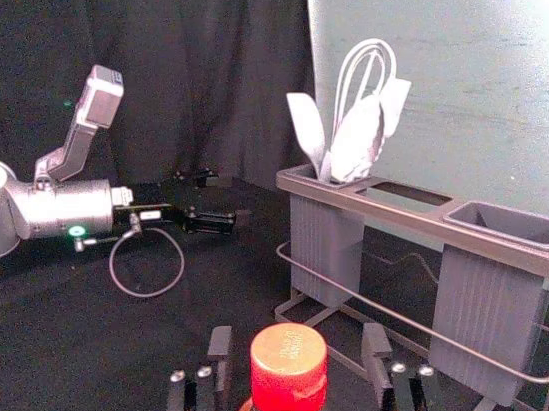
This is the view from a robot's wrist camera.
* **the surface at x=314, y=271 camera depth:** 14.2 inches
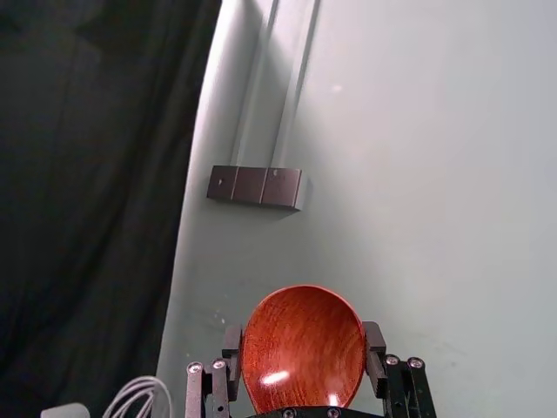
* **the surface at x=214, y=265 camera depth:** 34.5 inches
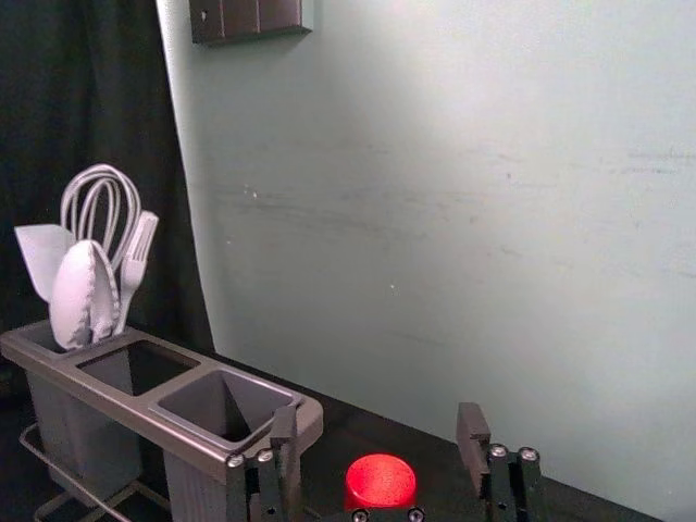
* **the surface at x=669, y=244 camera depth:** 21.4 inches
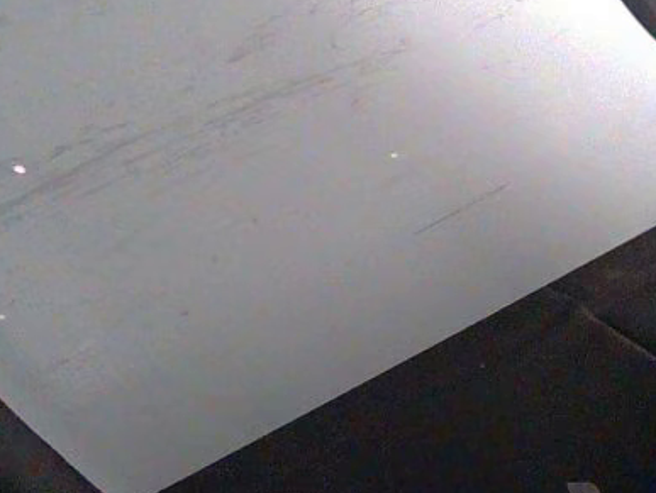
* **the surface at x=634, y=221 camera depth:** 31.1 inches
